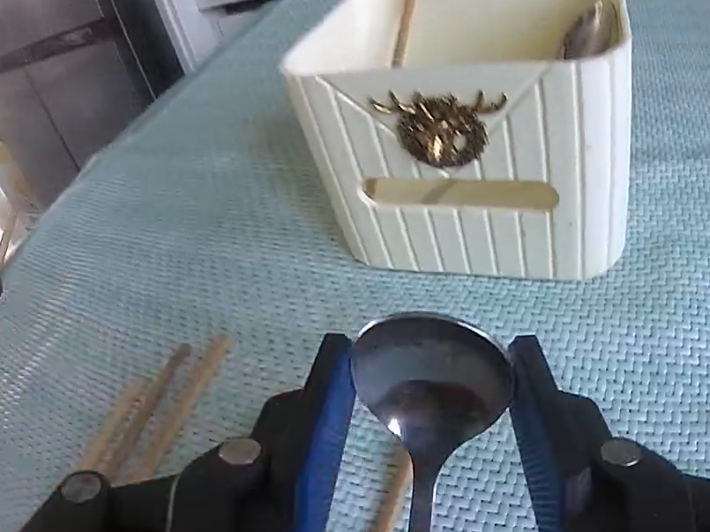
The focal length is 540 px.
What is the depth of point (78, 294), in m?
0.345
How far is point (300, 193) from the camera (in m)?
0.384
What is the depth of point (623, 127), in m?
0.219
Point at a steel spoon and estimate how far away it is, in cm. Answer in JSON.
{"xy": [429, 376], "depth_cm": 12.3}
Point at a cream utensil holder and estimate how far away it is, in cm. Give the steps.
Pixel: (482, 157)
Opposite edges: (300, 123), (630, 123)
Span in pixels = 630 - 300 = 330 px
Actual span ≈ 14.9 cm
Depth = focal length · actual span / span in pixels = 540 · 14.9 / 330 = 24.4 cm
